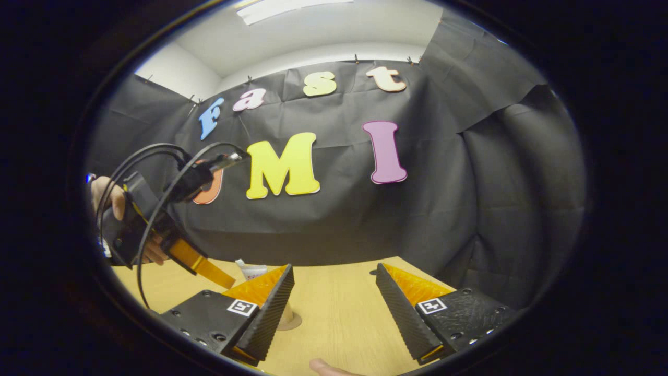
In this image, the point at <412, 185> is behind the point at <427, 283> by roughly 536 millimeters.
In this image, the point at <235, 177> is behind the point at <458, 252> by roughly 208 millimeters.
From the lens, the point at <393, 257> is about 651 millimeters away.
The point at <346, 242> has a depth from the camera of 664 millimeters.
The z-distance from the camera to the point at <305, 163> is 733 millimeters.
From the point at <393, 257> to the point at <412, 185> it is 362 millimeters.
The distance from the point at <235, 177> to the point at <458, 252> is 1131 millimeters.
